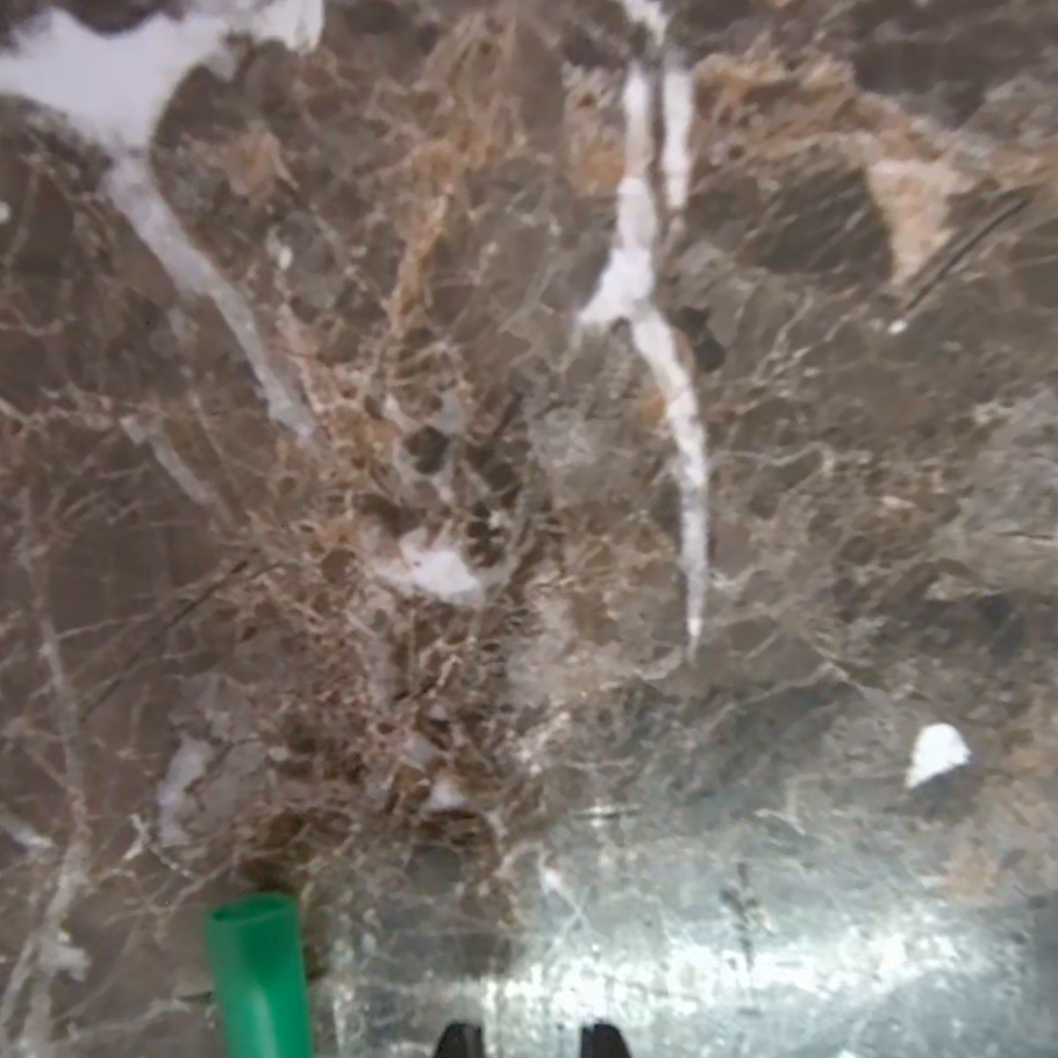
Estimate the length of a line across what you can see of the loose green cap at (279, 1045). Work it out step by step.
Actual span ≈ 1.2 cm
Endpoints: (224, 1052), (312, 1042)
Span in the image = √((312 − 224)² + (1052 − 1042)²) = 89 px
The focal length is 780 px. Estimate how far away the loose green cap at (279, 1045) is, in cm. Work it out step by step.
Depth = focal length × actual span ÷ span in the image = 780 × 1.2 ÷ 89 = 10.5 cm
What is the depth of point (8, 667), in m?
0.107
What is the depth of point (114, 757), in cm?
11.1
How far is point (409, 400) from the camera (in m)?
0.105
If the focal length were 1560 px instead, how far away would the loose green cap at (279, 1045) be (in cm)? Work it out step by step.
Depth = focal length × actual span ÷ span in the image = 1560 × 1.2 ÷ 89 = 21.0 cm
